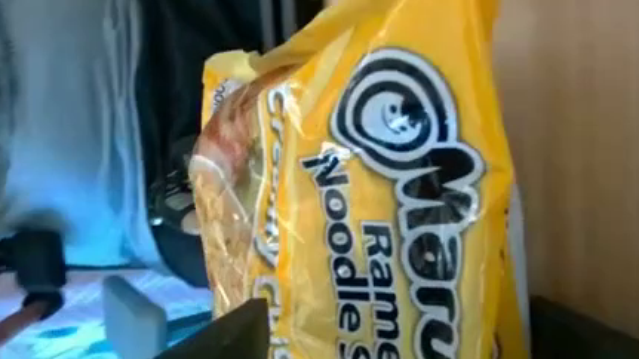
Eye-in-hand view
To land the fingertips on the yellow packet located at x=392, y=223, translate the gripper 0.5 centimeters to the left, 3.0 centimeters up and 2.2 centimeters back.
